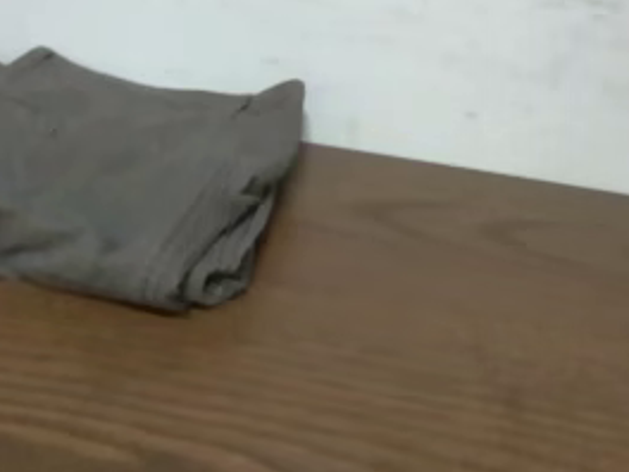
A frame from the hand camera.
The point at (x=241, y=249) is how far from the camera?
43.3 cm, roughly.

